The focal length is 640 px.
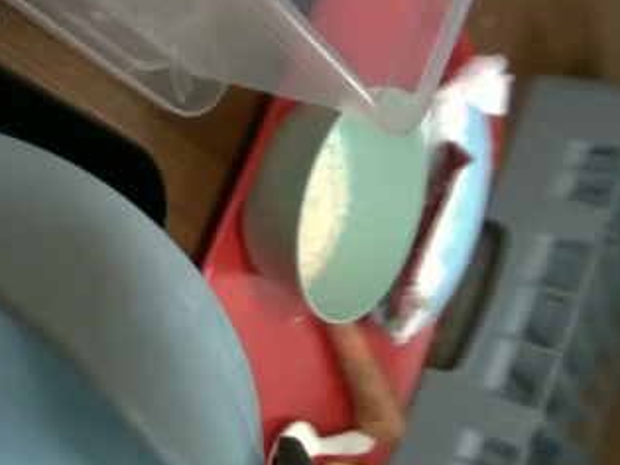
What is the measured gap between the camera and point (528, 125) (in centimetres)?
62.6

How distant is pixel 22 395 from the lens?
0.374 ft

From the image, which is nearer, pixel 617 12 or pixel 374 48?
pixel 374 48

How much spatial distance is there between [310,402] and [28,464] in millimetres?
306

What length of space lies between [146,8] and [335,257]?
0.183 meters

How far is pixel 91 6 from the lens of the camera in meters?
0.218

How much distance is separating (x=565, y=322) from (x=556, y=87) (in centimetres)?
22.4

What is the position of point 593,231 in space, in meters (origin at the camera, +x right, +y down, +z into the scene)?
(0.246, -0.001, 0.575)

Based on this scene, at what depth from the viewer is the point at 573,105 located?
0.613 m

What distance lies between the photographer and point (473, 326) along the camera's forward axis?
592 mm

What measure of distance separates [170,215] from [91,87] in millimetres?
69

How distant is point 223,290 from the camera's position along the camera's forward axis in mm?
313

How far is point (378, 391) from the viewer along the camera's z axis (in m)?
0.436

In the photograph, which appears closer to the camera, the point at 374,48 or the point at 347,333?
the point at 374,48

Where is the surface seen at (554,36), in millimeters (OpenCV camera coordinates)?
(233, -188, 633)

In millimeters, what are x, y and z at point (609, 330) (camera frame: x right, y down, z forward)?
(419, 138, 926)

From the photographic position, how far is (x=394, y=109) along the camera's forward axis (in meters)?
0.214

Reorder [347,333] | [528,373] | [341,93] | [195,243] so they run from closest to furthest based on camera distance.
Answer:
1. [341,93]
2. [195,243]
3. [347,333]
4. [528,373]

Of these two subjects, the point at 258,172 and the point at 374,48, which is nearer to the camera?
the point at 374,48

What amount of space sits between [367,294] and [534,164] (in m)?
0.326

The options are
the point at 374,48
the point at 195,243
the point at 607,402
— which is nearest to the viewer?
the point at 374,48

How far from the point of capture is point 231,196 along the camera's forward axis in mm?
303

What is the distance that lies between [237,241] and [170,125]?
0.073 meters
